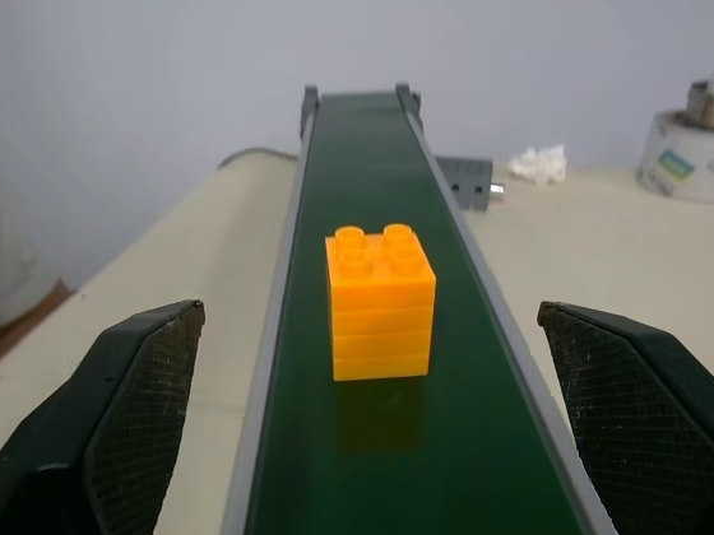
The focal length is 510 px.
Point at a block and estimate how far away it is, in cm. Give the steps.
Position in the image: (404, 366)
Edges: (333, 370), (427, 364)
Span in the image = √((427 - 333)² + (370 - 364)²) = 94 px
Physical span ≈ 2.6 cm
Distance = focal length × physical span / span in the image = 510 × 2.6 / 94 = 14.1 cm
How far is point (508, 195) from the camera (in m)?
0.457
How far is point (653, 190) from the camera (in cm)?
45.1
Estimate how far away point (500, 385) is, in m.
0.140
